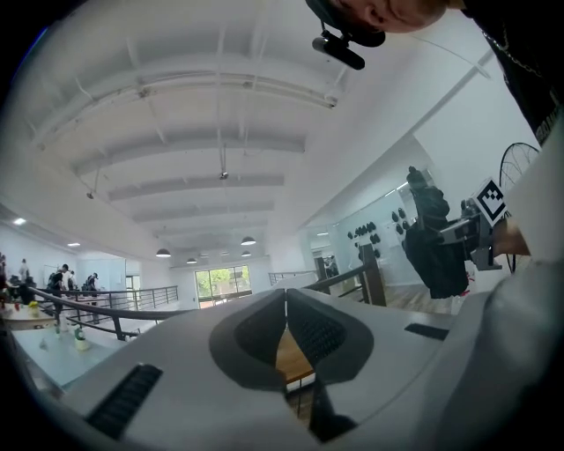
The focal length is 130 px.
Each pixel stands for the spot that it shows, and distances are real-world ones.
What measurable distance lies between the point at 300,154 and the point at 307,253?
261.6 cm

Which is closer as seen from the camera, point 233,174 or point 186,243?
point 233,174

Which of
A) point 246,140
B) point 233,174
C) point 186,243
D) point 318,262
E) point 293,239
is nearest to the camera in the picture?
point 246,140

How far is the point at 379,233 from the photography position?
2.978 metres

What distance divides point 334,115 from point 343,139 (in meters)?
0.468

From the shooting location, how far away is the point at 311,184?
249.5cm

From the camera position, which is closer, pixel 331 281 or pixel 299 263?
pixel 331 281

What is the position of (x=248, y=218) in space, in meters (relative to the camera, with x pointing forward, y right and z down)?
(5.521, -1.398, -0.302)

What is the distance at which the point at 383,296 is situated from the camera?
138.1 centimetres

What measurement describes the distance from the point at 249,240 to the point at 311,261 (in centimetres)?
206.8

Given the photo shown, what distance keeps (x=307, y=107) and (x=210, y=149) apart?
1.807m

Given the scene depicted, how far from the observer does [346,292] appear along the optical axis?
1.300 meters

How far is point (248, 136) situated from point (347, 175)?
185.1cm

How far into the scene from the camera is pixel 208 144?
196.8cm

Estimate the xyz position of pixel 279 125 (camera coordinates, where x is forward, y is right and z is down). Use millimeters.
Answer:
(2033, -40, -1765)

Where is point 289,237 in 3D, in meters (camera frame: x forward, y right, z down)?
(4.265, 0.239, 0.396)

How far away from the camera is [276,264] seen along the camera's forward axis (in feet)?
19.251

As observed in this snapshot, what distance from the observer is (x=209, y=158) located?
7.901ft

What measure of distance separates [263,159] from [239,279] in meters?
6.225

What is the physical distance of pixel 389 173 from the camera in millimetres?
1607

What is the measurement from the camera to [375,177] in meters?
1.669

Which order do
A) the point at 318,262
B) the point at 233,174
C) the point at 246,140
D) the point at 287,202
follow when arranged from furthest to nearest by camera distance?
1. the point at 287,202
2. the point at 233,174
3. the point at 318,262
4. the point at 246,140
